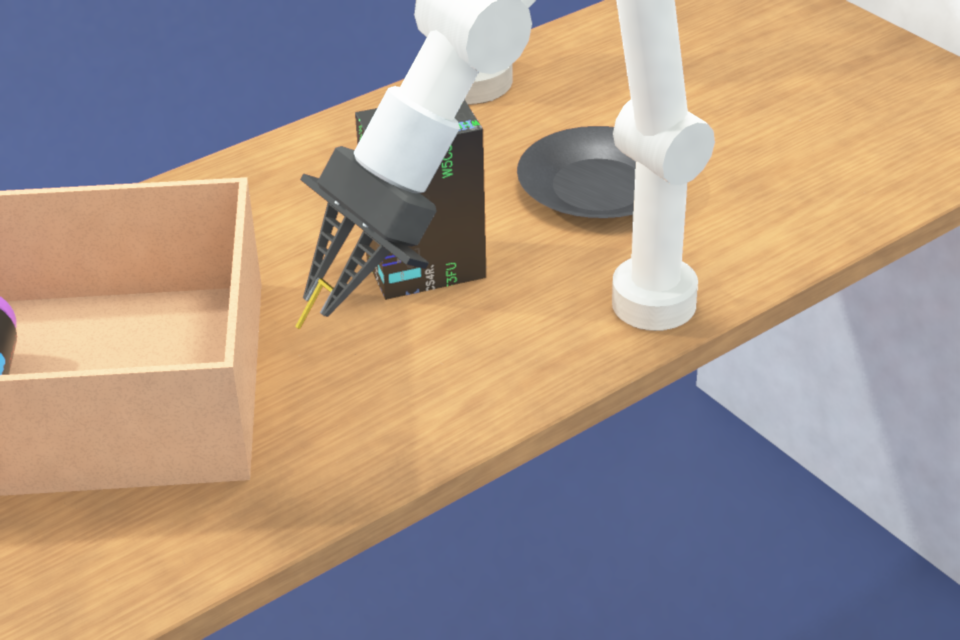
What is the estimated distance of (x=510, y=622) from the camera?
2.147m

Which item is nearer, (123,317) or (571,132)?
(123,317)

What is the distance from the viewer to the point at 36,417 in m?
1.257

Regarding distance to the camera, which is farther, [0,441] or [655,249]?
[655,249]

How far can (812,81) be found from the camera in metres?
1.781

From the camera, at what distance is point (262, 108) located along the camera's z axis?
124.88 inches

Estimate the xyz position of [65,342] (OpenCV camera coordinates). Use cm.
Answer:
(-37.0, 2.0, 145.1)

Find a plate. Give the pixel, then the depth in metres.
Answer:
[580,173], 1.643 metres

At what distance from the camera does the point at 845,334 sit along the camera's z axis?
2.169m

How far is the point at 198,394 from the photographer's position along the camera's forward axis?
1253 millimetres

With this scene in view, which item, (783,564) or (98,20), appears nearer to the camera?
(783,564)

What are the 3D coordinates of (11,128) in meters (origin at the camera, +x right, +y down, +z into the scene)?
(-0.903, -0.369, 3.134)

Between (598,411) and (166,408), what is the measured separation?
369 millimetres

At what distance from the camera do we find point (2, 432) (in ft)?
4.147

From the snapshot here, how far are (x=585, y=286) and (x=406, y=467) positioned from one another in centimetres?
28.4

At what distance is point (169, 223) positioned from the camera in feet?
4.783

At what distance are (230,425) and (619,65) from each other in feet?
2.437

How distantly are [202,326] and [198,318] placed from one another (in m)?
0.013
